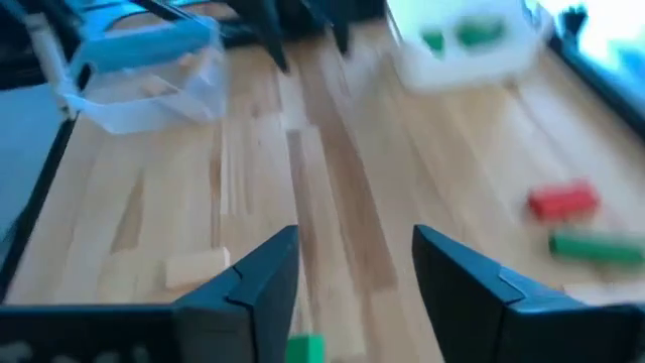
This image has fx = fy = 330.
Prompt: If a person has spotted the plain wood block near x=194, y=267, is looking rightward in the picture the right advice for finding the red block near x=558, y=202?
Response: Yes.

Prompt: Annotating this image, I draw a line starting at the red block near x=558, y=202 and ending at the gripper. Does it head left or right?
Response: Left.

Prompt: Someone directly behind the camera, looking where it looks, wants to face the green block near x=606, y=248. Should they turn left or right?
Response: Right.

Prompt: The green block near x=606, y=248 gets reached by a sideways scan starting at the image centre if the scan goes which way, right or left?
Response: Right.

